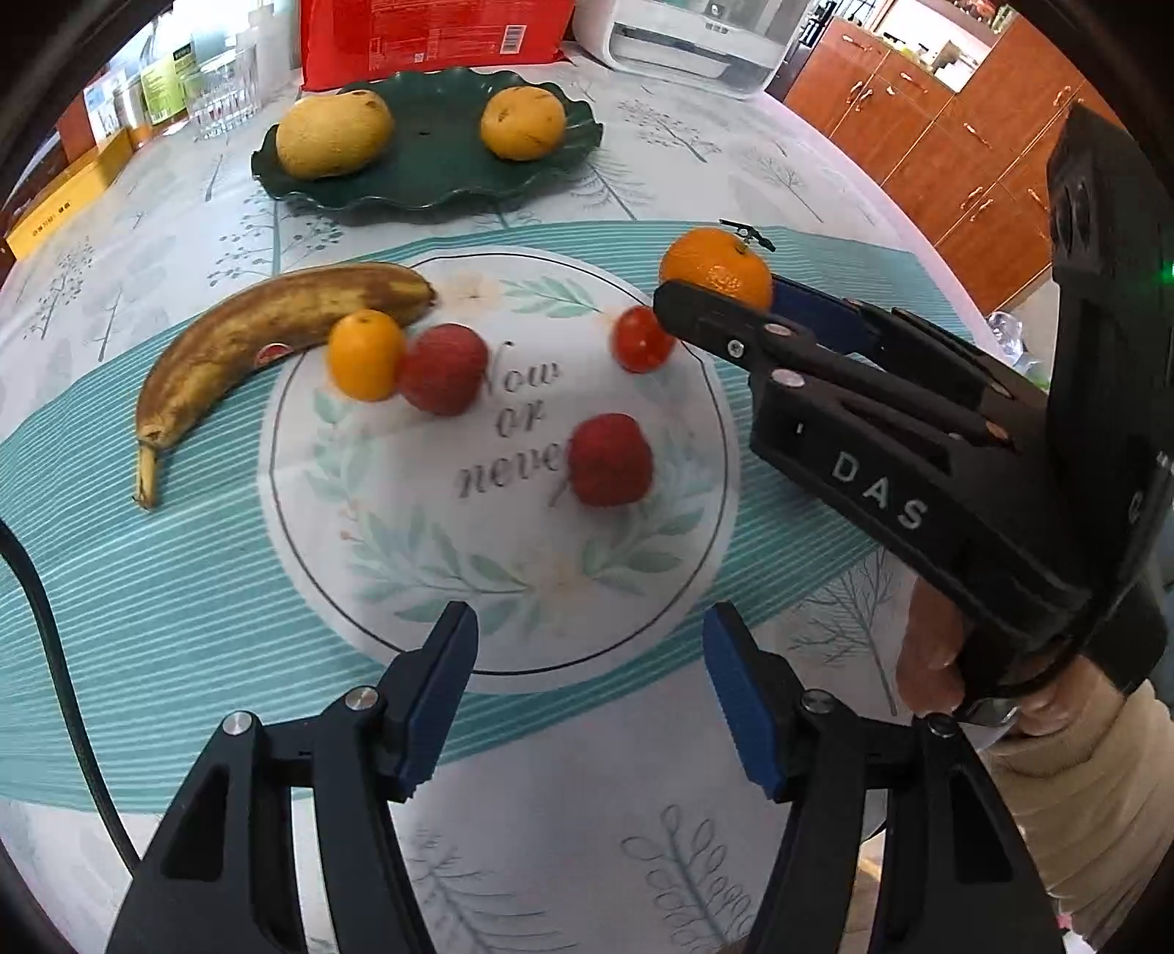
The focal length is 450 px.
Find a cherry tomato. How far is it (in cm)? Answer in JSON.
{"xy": [643, 339], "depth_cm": 17.7}
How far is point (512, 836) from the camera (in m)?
0.123
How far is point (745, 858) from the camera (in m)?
0.133
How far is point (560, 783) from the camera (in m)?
0.133
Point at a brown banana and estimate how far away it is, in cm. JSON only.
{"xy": [265, 329], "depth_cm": 13.5}
